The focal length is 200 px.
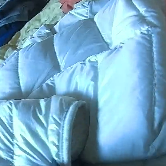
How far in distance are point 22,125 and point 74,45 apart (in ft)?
0.379

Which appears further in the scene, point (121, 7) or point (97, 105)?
point (121, 7)

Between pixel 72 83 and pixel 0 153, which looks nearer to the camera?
pixel 0 153

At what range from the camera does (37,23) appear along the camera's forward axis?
55.8 centimetres

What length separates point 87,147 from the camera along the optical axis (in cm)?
11.4

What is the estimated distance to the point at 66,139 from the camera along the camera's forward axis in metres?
0.106

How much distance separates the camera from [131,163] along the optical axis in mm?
103

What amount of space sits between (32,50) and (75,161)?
6.71 inches

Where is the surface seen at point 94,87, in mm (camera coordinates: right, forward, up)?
(8, 145, -3)

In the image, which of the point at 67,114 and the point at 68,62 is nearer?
the point at 67,114

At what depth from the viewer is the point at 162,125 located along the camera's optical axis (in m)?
0.098

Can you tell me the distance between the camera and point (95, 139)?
0.383ft

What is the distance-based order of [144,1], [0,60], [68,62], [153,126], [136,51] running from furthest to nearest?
[0,60] > [68,62] > [144,1] > [136,51] > [153,126]

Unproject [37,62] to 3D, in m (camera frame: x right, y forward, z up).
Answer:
(-0.053, 0.231, 0.025)

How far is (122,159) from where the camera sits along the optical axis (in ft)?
0.343

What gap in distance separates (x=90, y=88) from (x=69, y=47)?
0.282ft

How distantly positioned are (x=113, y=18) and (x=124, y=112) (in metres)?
0.112

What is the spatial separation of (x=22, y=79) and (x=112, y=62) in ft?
0.427

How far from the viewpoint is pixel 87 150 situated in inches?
4.46

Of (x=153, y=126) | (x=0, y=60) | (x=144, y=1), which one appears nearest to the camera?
(x=153, y=126)

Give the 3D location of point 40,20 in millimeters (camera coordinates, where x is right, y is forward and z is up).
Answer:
(-115, 545, 178)

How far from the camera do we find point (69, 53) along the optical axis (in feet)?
0.699

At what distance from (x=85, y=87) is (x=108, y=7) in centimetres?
11.2
